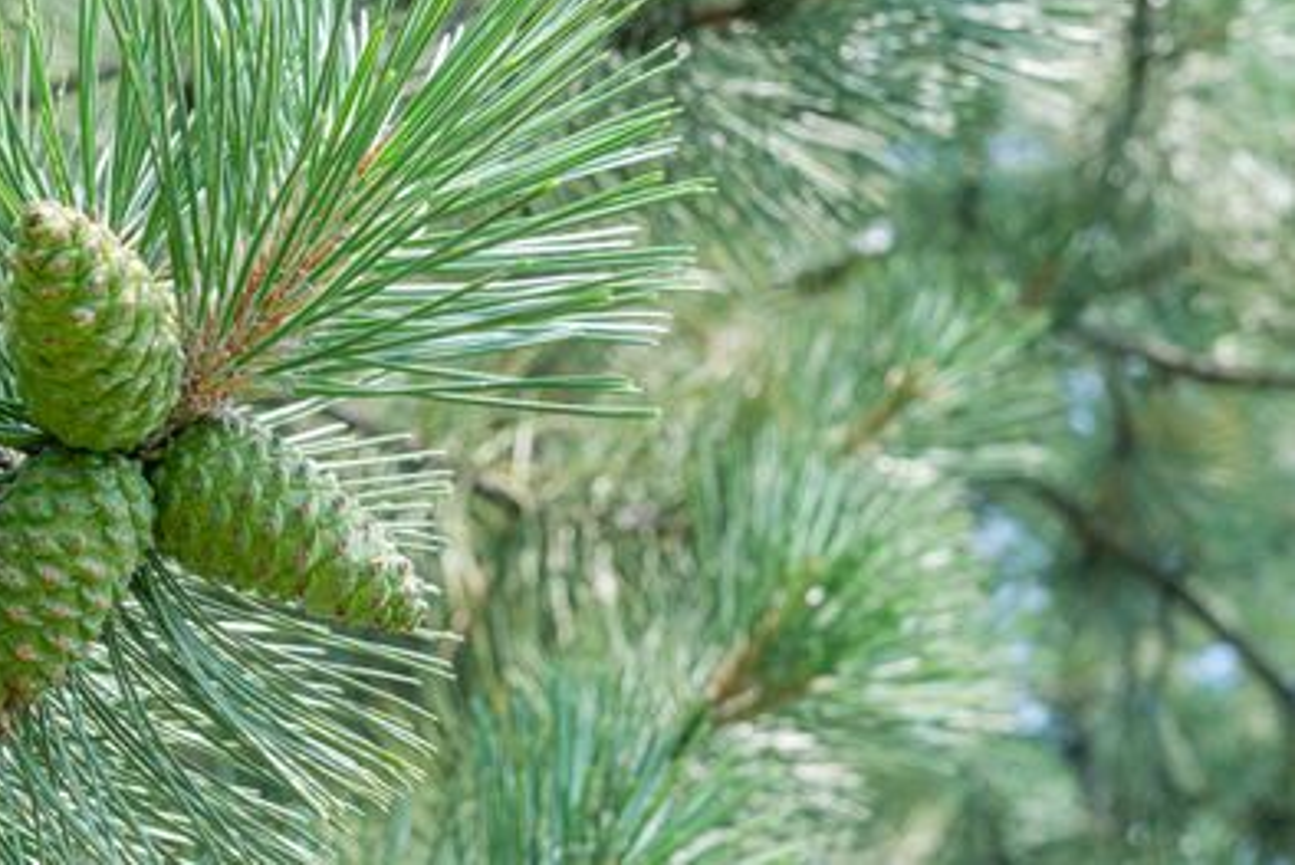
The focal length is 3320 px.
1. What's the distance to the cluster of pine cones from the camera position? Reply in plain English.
The distance from the camera to the cluster of pine cones is 75.8 cm.
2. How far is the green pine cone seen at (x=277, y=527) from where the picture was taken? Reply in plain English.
The z-distance from the camera to the green pine cone seen at (x=277, y=527) is 75.9 cm.
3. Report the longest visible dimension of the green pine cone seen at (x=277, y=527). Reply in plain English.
A ruler laid along the green pine cone seen at (x=277, y=527) would read about 7.1 cm.
